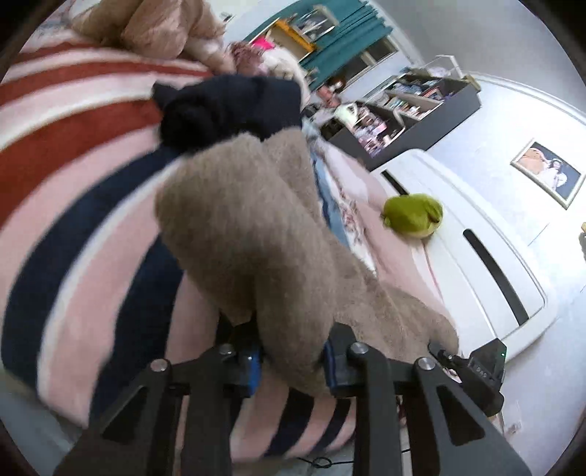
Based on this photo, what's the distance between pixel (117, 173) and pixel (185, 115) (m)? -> Roughly 0.11m
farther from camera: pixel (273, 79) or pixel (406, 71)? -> Pixel (406, 71)
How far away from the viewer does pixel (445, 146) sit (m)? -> Roughly 1.33m
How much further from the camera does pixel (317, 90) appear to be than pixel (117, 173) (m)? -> Roughly 2.29m
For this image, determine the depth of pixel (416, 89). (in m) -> Roughly 1.57m
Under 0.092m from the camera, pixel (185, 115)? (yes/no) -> No
